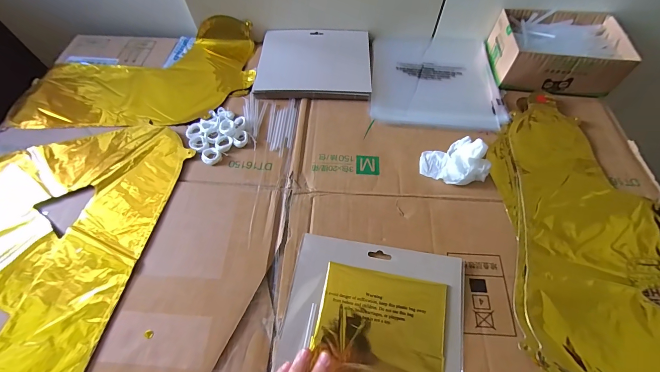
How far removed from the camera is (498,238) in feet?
1.251

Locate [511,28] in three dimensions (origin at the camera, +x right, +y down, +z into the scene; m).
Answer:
(0.303, -0.263, 0.497)

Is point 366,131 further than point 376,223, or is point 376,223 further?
point 366,131

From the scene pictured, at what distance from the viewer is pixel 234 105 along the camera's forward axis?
1.640ft

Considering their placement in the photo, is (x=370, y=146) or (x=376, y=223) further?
(x=370, y=146)

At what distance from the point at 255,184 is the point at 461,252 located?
287 mm

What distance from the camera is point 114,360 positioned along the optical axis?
31.7 cm

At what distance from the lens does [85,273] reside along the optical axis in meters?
0.363

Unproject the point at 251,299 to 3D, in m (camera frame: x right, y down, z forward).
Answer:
(-0.092, 0.132, 0.349)

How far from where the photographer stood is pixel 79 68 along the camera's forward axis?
0.556m

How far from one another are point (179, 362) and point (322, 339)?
0.501ft

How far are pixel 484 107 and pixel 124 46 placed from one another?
688 millimetres

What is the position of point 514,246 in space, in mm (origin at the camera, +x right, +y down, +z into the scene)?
(232, 77, 375)

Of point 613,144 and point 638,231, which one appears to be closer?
point 638,231

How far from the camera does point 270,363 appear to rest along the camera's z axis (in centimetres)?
32.1

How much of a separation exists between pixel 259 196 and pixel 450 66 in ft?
1.356

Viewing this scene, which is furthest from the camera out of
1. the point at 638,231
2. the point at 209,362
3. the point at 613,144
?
the point at 613,144

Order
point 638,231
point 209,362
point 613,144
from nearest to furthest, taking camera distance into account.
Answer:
point 209,362
point 638,231
point 613,144

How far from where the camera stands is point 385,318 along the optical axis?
1.087 ft

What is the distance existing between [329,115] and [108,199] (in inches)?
13.33

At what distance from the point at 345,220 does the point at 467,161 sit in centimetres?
18.8

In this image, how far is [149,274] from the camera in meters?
0.359

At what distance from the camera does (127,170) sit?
1.405 feet
